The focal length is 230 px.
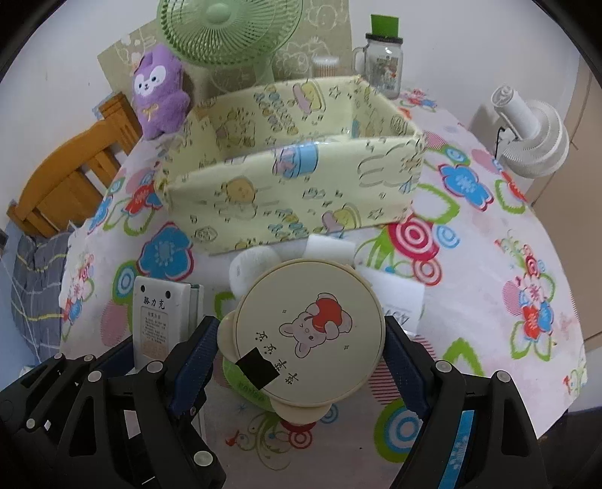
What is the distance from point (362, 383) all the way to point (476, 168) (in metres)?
0.335

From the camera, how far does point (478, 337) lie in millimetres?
147

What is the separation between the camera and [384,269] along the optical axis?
0.628 feet

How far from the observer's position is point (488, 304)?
6.27 inches

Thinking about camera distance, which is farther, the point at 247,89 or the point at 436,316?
the point at 247,89

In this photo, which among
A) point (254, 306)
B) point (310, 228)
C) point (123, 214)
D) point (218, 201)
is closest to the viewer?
point (254, 306)

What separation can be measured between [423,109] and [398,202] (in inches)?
13.22

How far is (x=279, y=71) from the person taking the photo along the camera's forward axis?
1.357 feet

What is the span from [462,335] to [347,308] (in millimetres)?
130

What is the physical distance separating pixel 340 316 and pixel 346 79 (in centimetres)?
25.8

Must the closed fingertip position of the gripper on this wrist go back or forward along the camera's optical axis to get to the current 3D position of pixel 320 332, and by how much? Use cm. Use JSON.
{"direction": "back", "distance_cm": 2.5}

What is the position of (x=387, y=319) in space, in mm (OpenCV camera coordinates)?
(43, 30, 106)

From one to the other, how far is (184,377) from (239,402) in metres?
0.104

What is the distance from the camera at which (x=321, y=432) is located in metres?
0.133

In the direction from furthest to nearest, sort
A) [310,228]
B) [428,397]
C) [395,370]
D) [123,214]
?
[123,214], [310,228], [395,370], [428,397]

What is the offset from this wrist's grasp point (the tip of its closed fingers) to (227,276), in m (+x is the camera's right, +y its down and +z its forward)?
(-0.067, -0.020, 0.077)

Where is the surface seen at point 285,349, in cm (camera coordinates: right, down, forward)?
(-0.6, 4.3, 10.2)

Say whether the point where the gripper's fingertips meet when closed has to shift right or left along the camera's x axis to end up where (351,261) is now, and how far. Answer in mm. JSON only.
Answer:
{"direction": "right", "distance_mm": 39}

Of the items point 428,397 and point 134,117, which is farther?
point 134,117

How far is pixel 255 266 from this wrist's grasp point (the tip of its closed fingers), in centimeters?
7.1

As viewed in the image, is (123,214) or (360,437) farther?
(123,214)

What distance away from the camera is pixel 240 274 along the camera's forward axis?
7.12 inches

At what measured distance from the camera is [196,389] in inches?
3.13

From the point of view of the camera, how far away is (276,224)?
0.186 meters

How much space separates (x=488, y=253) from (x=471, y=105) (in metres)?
0.668

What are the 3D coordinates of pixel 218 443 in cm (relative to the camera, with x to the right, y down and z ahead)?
(-6.4, 14.8, 13.2)

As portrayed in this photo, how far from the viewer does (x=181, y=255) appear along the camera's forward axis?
0.225 m
